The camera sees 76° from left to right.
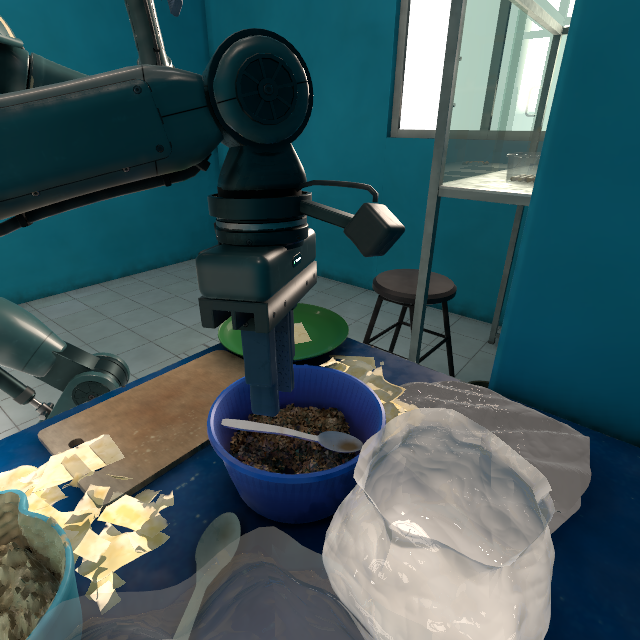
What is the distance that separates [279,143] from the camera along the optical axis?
24.5 centimetres

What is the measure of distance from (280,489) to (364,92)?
7.384 ft

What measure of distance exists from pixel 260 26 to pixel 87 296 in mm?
1876

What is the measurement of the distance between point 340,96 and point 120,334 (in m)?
1.688

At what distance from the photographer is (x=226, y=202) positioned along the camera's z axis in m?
0.247

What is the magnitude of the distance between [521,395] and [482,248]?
164.9 centimetres

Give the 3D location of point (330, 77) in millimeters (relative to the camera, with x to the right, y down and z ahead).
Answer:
(57, -1317, 2206)

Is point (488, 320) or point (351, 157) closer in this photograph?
point (488, 320)

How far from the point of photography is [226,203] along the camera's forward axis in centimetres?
24.7

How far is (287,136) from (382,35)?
2.160 meters

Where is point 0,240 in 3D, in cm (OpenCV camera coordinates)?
(-165.5, -41.2, 210.3)

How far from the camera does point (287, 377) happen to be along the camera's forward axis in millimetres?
340

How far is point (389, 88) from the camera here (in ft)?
6.642

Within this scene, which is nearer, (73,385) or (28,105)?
(28,105)

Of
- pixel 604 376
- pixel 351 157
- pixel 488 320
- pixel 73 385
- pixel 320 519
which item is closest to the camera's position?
pixel 320 519

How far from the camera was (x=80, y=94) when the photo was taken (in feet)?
0.673

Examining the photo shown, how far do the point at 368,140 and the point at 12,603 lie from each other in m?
2.291

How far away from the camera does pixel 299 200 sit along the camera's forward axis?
25.5cm

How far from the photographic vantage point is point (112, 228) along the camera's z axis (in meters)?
2.527

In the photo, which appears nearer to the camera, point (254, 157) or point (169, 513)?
point (254, 157)

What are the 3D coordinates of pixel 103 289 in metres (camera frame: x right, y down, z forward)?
(-1.316, -0.185, 2.468)

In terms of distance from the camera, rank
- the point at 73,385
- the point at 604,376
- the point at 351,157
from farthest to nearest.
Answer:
the point at 351,157 → the point at 73,385 → the point at 604,376

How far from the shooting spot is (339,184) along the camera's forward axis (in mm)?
244
